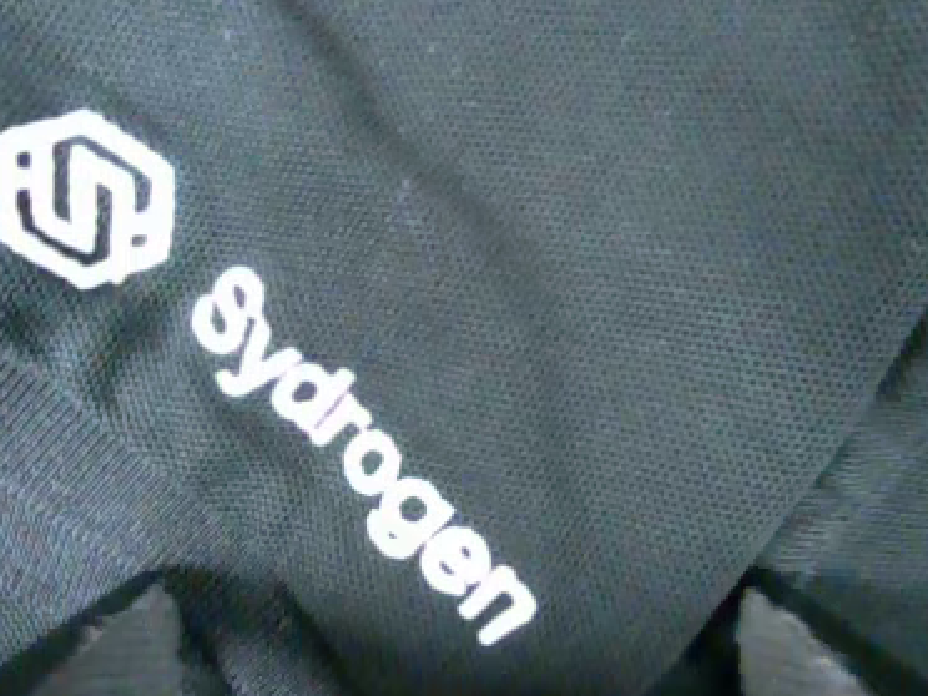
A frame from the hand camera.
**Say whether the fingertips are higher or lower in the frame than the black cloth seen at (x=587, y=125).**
lower

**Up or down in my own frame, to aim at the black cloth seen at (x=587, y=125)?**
up

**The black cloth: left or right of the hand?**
right

